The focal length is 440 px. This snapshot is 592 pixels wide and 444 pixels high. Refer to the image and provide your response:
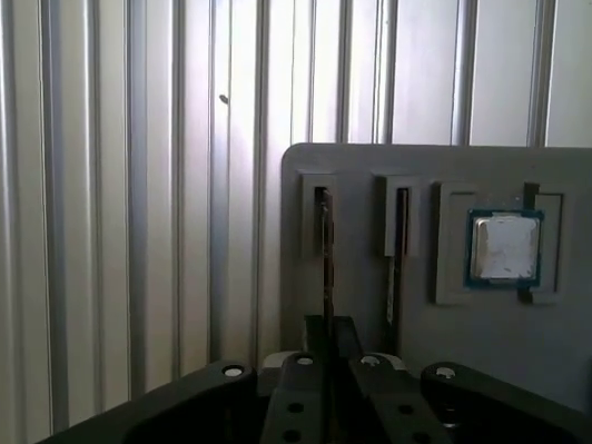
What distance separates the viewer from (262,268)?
0.218 metres

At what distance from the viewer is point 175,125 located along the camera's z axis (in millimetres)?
209

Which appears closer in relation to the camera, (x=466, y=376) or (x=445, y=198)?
(x=466, y=376)

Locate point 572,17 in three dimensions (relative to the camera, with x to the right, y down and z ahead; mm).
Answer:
(135, -100, 210)

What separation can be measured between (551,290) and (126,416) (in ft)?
0.650

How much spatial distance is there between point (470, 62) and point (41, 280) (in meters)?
0.236

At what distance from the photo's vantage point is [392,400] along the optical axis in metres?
0.091

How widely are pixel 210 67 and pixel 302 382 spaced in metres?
0.157

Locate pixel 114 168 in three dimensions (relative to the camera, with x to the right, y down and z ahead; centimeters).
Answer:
(-8.8, -2.6, 21.0)

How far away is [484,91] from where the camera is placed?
0.213 meters

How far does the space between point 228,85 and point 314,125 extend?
45 mm

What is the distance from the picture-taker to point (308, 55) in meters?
0.208

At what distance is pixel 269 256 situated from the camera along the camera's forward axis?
217mm

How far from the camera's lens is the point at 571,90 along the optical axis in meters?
0.215

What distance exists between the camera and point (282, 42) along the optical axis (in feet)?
0.678

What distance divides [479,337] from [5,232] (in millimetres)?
238

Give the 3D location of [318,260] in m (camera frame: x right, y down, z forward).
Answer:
(0.011, 0.018, 0.210)

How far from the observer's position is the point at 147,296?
0.718 ft

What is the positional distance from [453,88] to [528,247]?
0.083 metres

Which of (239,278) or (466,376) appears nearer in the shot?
(466,376)

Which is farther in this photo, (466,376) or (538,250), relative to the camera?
(538,250)
